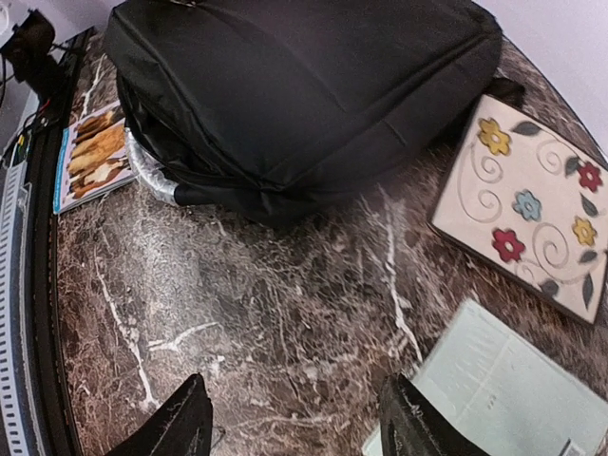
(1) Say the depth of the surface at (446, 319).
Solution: Approx. 0.250m.
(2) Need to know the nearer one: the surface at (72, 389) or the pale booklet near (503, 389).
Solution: The pale booklet near (503, 389).
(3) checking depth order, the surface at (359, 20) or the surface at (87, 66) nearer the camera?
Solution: The surface at (359, 20).
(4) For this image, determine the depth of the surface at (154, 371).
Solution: Approx. 0.252m.
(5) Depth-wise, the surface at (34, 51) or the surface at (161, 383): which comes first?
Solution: The surface at (161, 383).
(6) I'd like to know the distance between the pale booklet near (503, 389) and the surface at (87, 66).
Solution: Approx. 0.724m.
